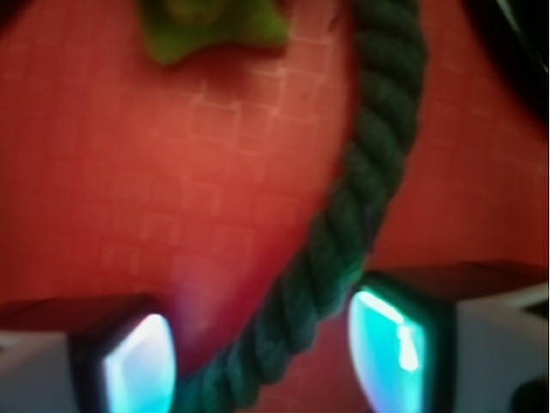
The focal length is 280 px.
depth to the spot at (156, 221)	61 mm
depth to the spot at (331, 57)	58 mm
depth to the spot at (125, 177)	60 mm
